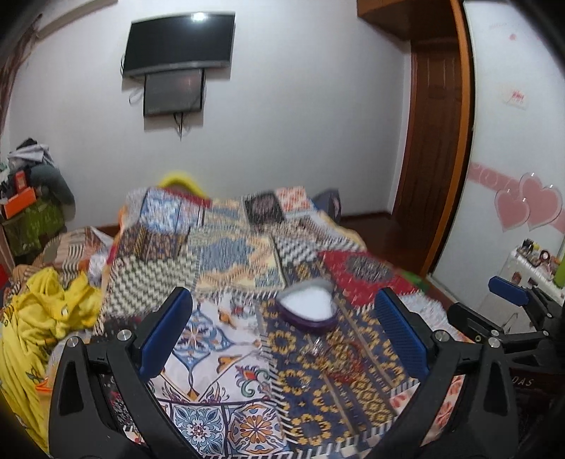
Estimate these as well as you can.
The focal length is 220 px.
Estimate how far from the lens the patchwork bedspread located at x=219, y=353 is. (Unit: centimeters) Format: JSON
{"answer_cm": 22.7}
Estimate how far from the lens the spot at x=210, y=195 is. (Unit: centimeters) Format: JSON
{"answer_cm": 147.8}
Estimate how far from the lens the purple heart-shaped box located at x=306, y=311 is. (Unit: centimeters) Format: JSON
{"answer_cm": 30.0}
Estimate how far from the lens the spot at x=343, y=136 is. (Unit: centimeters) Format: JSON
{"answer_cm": 163.9}
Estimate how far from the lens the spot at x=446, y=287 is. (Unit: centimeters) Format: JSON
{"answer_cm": 100.4}
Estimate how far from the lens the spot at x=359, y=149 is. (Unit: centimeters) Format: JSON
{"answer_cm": 175.2}
